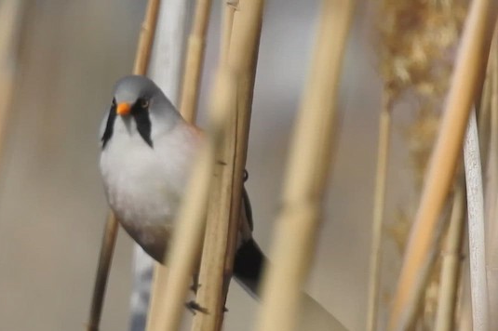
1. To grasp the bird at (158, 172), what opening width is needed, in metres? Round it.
0.05 meters
